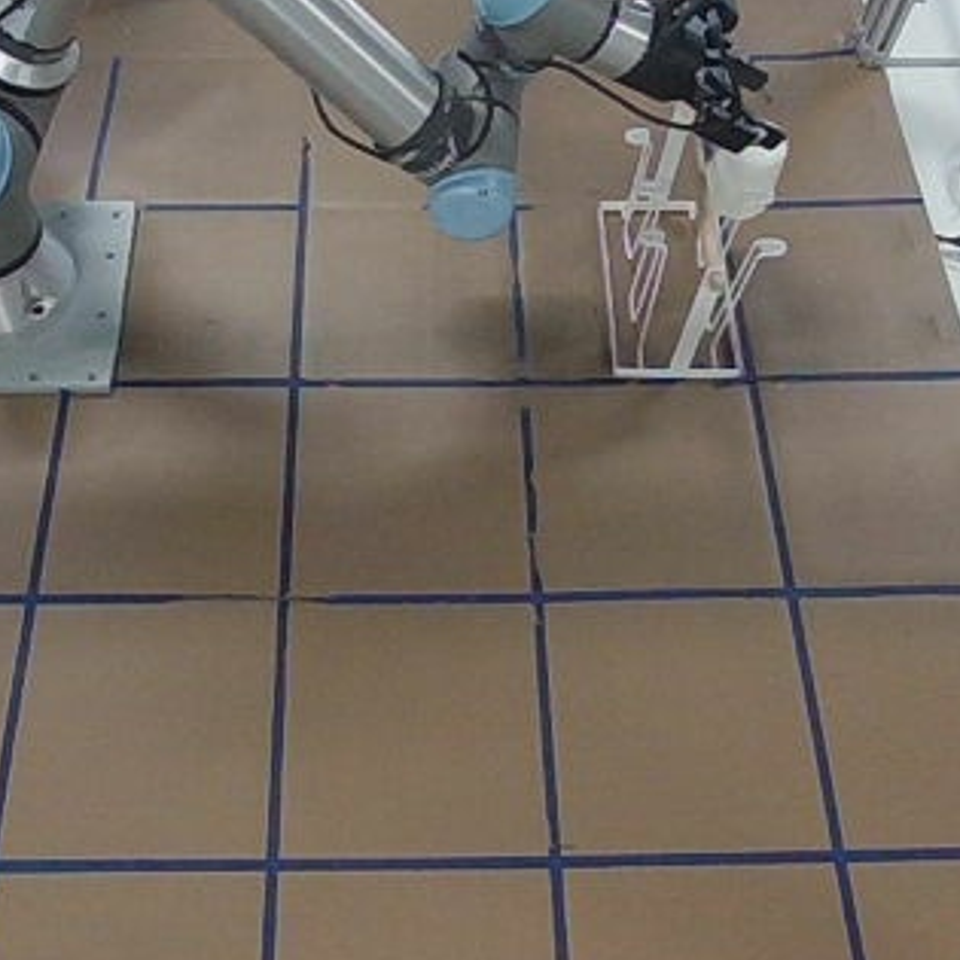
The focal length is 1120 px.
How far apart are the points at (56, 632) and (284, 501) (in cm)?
24.7
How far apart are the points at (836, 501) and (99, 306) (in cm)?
79.1
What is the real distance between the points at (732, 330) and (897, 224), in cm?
25.5
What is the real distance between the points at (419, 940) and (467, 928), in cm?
4.1
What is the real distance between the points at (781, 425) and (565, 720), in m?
0.39
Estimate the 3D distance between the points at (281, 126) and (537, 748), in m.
0.79
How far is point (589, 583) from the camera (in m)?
1.06
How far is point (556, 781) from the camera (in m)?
0.98
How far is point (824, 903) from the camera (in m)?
0.93
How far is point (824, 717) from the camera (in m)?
1.00
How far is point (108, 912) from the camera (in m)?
0.93
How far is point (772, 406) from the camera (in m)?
1.16
